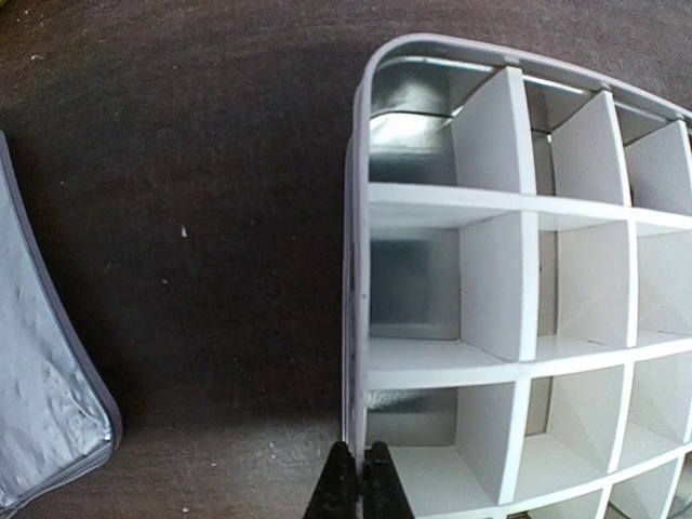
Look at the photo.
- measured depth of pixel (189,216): 13.6 cm
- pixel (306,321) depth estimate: 14.0 cm
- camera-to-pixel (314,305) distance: 14.1 cm
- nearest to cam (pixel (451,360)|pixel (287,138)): Pixel (451,360)
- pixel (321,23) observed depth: 14.3 cm
